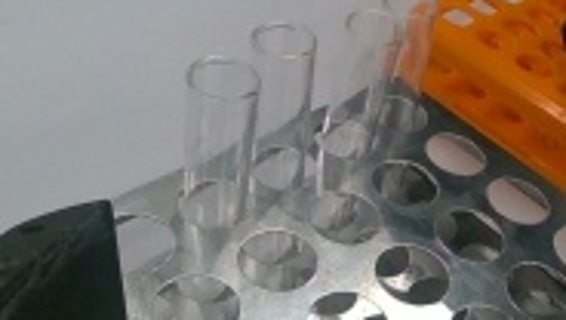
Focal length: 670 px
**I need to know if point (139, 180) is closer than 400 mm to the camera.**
yep

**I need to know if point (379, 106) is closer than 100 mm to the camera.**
nope

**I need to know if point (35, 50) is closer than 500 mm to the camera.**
yep

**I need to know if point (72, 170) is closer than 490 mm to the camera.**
yep

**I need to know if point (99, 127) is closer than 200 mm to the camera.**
nope

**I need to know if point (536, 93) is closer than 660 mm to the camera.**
yep

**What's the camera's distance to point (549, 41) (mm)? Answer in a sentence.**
The camera depth at point (549, 41) is 305 mm.

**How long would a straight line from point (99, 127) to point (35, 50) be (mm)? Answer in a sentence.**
The actual distance between point (99, 127) and point (35, 50) is close to 61 mm.

